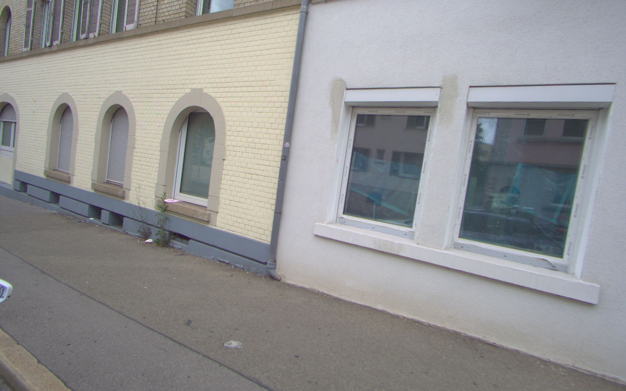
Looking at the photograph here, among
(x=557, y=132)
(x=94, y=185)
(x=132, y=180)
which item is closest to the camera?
(x=557, y=132)

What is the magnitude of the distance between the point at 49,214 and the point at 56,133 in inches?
86.9

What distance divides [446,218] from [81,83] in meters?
8.97

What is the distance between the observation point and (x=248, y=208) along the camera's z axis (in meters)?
5.04

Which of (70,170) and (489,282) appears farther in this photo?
(70,170)

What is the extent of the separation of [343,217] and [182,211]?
3056mm

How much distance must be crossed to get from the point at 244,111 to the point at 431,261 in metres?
3.53

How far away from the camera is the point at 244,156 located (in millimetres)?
5097

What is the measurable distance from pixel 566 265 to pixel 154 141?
6712 millimetres

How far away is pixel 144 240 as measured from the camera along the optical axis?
627cm

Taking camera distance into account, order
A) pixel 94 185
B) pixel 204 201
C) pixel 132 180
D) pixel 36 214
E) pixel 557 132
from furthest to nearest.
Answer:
pixel 36 214 > pixel 94 185 > pixel 132 180 > pixel 204 201 > pixel 557 132

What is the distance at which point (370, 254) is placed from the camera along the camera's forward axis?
3.96 meters

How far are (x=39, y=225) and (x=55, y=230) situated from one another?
0.47m

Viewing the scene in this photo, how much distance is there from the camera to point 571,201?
314 centimetres

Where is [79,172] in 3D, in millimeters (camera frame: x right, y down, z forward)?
(-5795, -754, 7935)

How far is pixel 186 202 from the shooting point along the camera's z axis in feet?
20.2

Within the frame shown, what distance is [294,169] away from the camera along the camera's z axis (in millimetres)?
4607

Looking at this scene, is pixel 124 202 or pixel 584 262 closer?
pixel 584 262

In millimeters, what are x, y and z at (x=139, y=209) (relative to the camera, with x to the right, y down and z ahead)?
(-3515, 91, 6445)

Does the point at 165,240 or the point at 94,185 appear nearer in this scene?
the point at 165,240

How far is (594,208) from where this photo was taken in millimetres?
2970

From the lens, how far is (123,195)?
22.4 ft

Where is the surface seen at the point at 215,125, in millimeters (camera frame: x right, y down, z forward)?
(-1675, -1273, 5422)
